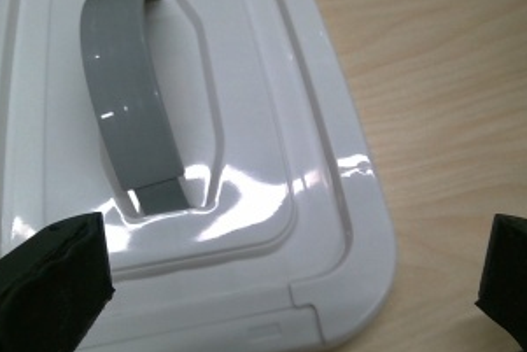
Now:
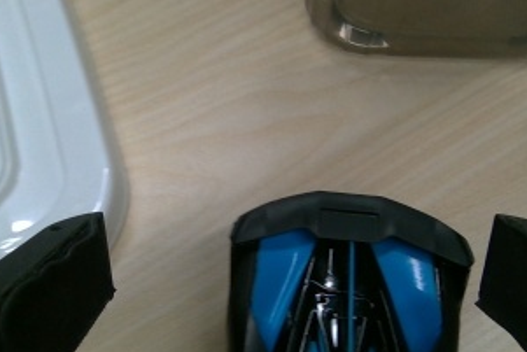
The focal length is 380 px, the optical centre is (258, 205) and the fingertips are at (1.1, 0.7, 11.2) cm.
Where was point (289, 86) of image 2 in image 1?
out of view
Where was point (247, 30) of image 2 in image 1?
[500, 119]
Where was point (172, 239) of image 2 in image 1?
[433, 313]
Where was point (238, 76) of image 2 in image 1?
[493, 163]
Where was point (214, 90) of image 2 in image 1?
[470, 172]
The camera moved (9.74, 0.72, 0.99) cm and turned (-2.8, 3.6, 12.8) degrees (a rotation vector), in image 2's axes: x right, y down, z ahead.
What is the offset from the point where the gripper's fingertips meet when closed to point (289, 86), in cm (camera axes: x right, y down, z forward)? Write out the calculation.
Match in image 1: out of view, so can't triangulate
Depth: about 16.5 cm
Right of the camera = (x - centre x) * depth / focal length = (289 - 258) * 16.5 / 380 = 1.3 cm
Down from the camera = (y - centre y) * depth / focal length = (86 - 205) * 16.5 / 380 = -5.2 cm
From the fingertips = (right, down, depth) - fingertips = (1.3, -5.2, 16.5) - (1.1, 0.7, 11.2) = (0.2, -5.9, 5.3) cm
Would closing now pinch that exact spot? no
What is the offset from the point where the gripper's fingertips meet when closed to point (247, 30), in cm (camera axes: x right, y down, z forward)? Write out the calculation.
Match in image 1: (500, 119)
Lens distortion: small
Without the rotation = (500, 119) rotated by (2.8, -3.6, -12.8) degrees = (445, 55)
Disparity in x = 445 - 247 = 198 px
Pixels from centre = 445 - 258 = 187 px
Depth = (focal length * move right - pixels from centre * move ahead) / disparity = (380 * 9.74 - 187 * 0.99) / 198 = (3701.2 - 185.13) / 198 = 3516.07 / 198 = 17.8 cm
Right of the camera = (x - centre x) * depth / focal length = (247 - 258) * 17.8 / 380 = -0.5 cm
Down from the camera = (y - centre y) * depth / focal length = (30 - 205) * 17.8 / 380 = -8.2 cm
From the fingertips = (right, down, depth) - fingertips = (-0.5, -8.2, 17.8) - (1.1, 0.7, 11.2) = (-1.6, -8.9, 6.6) cm
Would closing now pinch that exact spot? no
